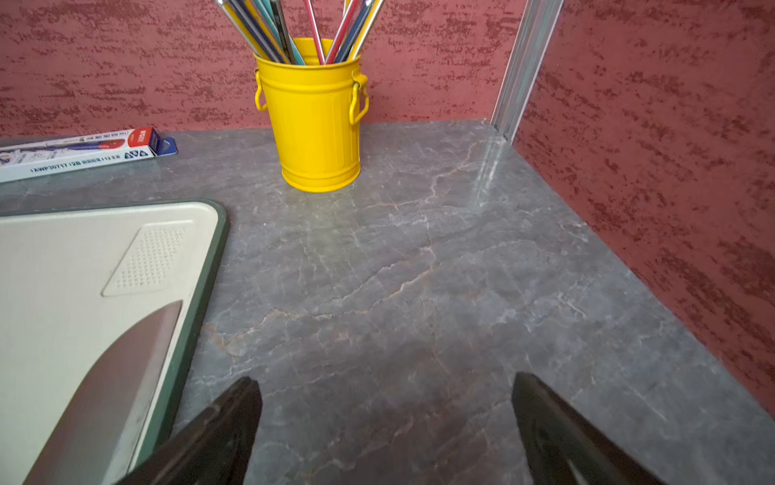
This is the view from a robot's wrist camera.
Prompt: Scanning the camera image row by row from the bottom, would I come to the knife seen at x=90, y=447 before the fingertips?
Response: Yes.

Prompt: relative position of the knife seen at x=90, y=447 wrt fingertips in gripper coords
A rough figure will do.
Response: You'd move 0.15 metres left, 0.06 metres down and 0.02 metres forward.

